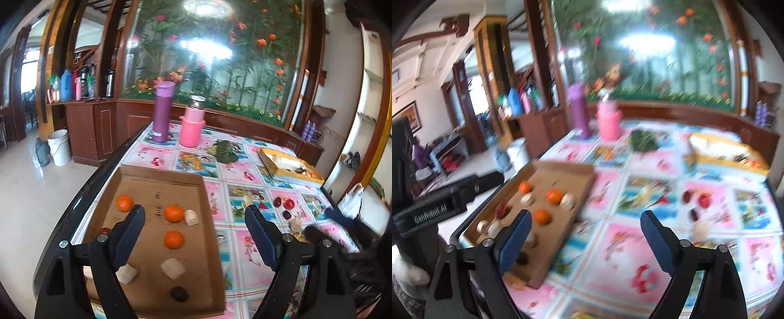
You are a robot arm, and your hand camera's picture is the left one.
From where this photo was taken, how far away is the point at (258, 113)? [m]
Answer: About 1.401 m.
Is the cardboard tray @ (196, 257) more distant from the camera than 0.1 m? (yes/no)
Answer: Yes
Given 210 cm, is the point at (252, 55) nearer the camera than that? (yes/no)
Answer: Yes
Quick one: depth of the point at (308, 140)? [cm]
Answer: That's 131.6 cm.
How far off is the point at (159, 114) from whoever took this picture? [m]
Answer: Approximately 0.493 m.
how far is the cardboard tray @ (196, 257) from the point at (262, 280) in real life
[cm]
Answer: Roughly 12.9 cm.
